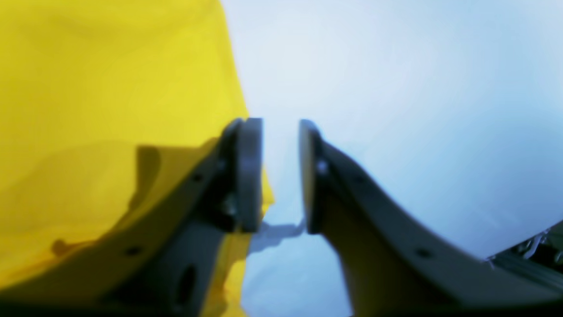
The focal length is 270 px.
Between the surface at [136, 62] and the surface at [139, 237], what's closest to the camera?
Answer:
The surface at [139, 237]
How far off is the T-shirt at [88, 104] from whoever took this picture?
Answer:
Approximately 148 millimetres
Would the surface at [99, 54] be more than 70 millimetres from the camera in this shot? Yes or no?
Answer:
Yes
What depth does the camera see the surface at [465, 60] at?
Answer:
Approximately 272 millimetres
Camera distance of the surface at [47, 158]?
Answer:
Approximately 145 millimetres
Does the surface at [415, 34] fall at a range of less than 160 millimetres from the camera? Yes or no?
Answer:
No
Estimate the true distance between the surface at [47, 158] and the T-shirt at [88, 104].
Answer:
Approximately 37 millimetres
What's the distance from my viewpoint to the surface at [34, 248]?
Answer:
Approximately 152 millimetres
